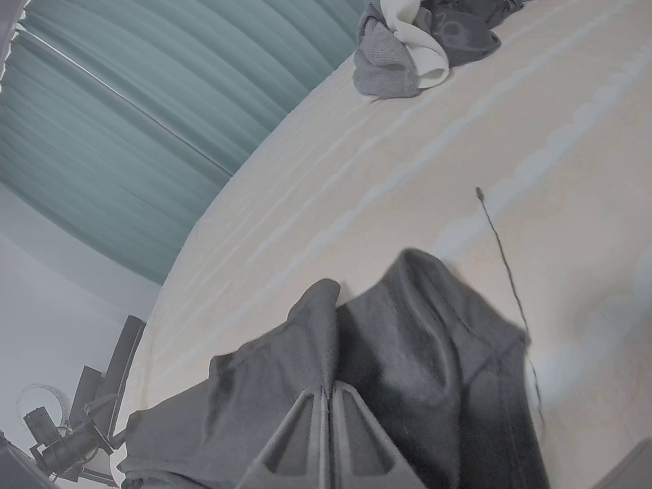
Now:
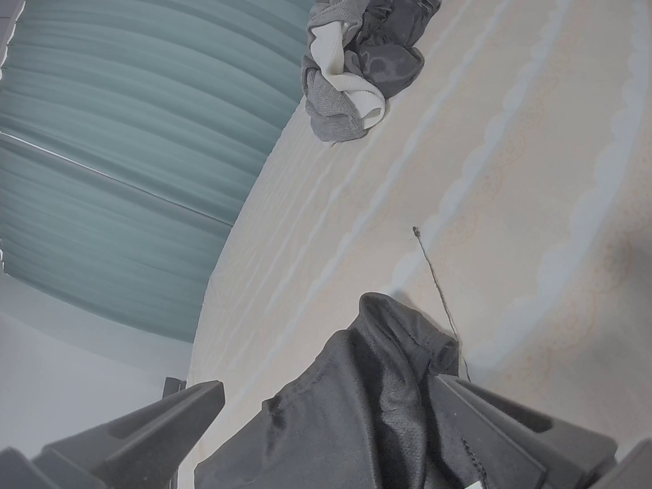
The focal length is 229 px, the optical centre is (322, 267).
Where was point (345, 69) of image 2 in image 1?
[414, 23]
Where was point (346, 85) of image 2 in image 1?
[411, 37]
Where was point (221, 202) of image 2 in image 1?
[228, 149]
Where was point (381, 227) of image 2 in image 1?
[427, 183]
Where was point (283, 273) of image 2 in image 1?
[280, 222]
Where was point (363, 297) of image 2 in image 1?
[405, 254]
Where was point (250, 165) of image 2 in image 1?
[267, 119]
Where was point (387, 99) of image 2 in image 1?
[452, 66]
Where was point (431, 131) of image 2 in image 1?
[506, 101]
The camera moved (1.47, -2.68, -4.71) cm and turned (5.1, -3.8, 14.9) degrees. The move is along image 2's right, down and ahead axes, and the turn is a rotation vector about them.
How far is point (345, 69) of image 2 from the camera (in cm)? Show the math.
Same point in image 1: (414, 23)
Lens distortion: too large to triangulate
Depth by eye ~ 23.8 cm
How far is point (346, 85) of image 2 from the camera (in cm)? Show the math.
Same point in image 1: (411, 37)
Lens distortion: too large to triangulate
Depth by eye ~ 23.6 cm
